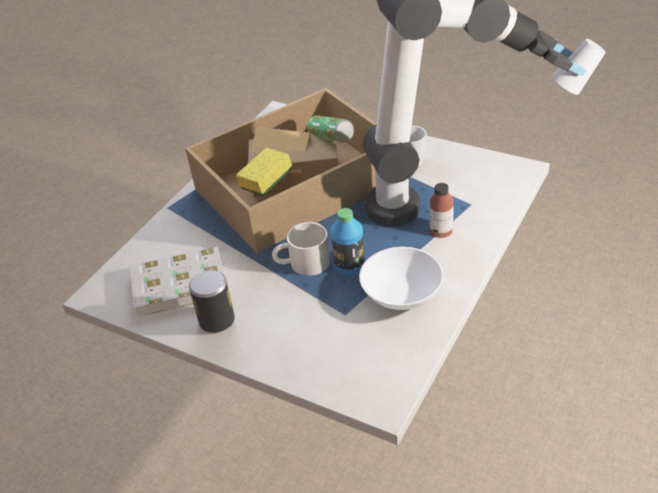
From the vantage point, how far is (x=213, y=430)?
2.55 metres

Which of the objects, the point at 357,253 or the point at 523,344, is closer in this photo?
the point at 357,253

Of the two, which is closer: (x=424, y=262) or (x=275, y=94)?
(x=424, y=262)

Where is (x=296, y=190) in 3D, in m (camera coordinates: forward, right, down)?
(1.774, -0.070, -0.122)

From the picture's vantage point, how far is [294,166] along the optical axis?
189.7cm

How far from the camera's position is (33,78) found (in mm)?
4326

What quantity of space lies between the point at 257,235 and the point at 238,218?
2.66 inches

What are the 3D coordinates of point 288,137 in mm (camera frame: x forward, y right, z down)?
(1939, -96, -257)

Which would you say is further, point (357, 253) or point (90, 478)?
point (90, 478)

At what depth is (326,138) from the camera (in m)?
1.92

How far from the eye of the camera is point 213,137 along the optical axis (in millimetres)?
1944

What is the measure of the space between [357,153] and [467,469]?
991mm

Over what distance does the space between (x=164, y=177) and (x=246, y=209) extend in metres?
1.93

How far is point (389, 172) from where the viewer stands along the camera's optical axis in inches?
68.27

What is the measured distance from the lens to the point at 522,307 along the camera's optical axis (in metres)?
2.82

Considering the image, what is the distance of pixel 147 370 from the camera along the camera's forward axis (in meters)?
2.75

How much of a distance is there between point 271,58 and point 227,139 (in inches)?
95.06
